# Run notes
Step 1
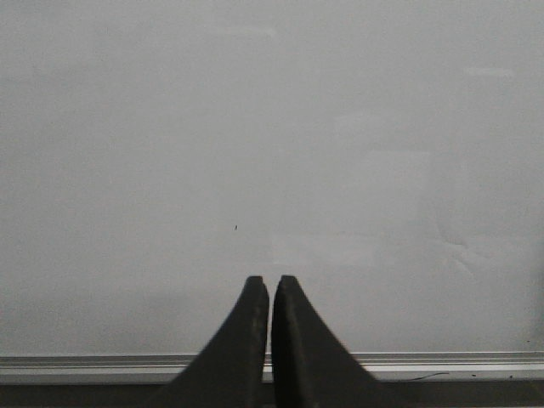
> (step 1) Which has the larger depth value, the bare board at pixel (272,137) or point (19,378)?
Point (19,378).
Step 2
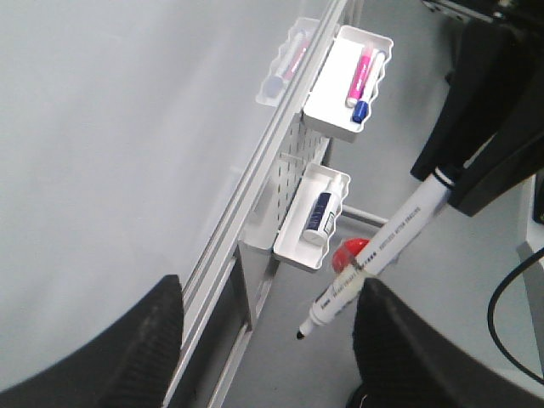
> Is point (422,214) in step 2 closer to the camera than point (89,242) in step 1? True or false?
True.
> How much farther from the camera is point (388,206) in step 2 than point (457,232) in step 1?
97.6 cm.
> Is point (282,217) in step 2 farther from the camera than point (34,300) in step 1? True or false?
True.
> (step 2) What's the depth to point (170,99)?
Approximately 24.5 cm.
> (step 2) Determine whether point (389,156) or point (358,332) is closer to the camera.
Point (358,332).
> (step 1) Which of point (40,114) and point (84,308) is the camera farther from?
Point (84,308).
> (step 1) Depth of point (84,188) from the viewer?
Approximately 23.5 cm.
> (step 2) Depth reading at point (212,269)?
Approximately 36.5 cm.
